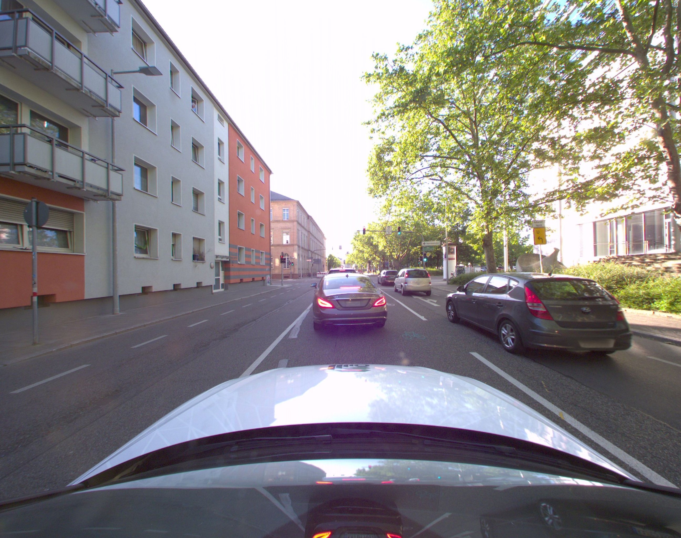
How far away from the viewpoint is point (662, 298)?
718 cm

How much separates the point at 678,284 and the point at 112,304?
707 inches

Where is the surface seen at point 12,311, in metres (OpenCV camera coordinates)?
(-8.59, 1.12, 6.57)

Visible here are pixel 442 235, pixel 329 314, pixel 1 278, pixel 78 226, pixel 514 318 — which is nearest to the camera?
pixel 514 318

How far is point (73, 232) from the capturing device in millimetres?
8234

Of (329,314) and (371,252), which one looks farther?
(371,252)

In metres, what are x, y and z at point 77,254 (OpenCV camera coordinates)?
(-8.35, -0.41, 7.94)

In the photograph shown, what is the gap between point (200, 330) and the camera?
6.90m

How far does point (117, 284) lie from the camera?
9.17 meters

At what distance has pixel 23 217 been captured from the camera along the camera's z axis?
6.95 m

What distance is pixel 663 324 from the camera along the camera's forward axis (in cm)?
627

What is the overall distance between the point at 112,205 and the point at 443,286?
20.5 m

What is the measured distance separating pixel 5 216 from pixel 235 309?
6595mm

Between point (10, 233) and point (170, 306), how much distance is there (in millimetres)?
5119

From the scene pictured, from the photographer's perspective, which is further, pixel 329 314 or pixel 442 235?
pixel 442 235

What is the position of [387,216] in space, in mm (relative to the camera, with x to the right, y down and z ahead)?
(8792, -10549, 53057)

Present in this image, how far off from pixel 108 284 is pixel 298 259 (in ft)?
125

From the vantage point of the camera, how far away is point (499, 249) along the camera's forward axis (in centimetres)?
5261

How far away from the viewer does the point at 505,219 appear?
1860 cm

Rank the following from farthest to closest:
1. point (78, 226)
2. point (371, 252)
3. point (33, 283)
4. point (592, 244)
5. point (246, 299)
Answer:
point (371, 252)
point (592, 244)
point (246, 299)
point (78, 226)
point (33, 283)

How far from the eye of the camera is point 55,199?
7408mm

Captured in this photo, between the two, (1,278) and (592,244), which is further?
(592,244)

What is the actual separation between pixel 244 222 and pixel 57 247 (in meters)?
13.6
